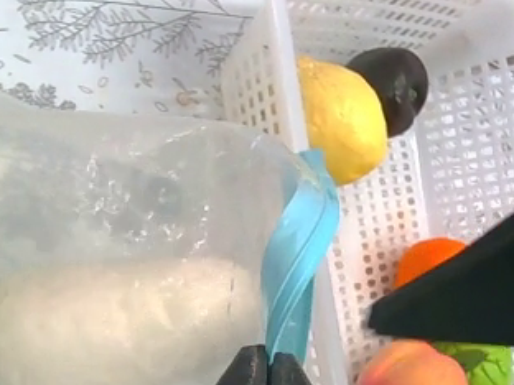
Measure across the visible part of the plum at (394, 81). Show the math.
Physical size ≈ 5.5 cm
Edge pixels: (374, 48), (416, 117)
Apparent size = √((416 − 374)² + (117 − 48)²) = 81 px
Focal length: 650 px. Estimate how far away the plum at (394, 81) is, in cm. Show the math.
Distance = focal length × physical size / apparent size = 650 × 5.5 / 81 = 44.1 cm
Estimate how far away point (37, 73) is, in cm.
34.6
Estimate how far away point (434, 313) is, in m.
0.24
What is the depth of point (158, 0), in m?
0.40
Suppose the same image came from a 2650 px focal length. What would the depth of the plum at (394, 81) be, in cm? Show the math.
Distance = focal length × physical size / apparent size = 2650 × 5.5 / 81 = 179.9 cm
